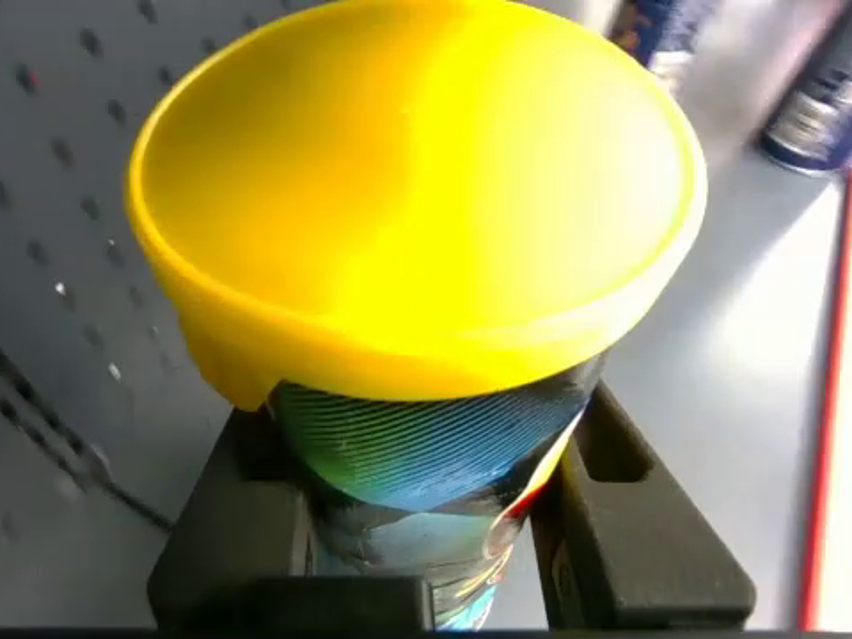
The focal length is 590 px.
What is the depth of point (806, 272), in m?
0.34
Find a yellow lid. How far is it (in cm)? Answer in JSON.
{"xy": [416, 189], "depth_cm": 6.3}
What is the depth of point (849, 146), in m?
0.38
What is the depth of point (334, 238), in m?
0.06
